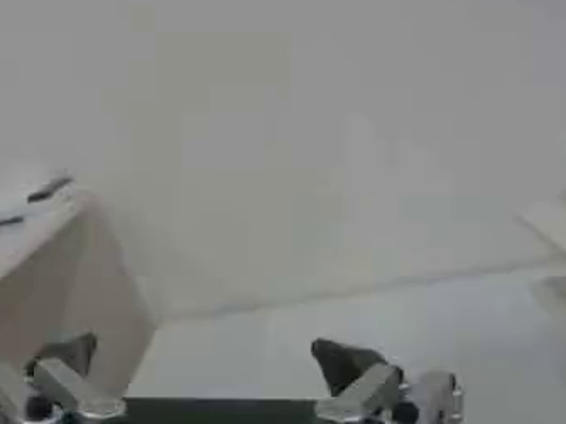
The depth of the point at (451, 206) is 74 cm.
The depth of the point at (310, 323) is 71 cm.
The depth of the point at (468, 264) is 75 cm.
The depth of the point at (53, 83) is 72 cm.
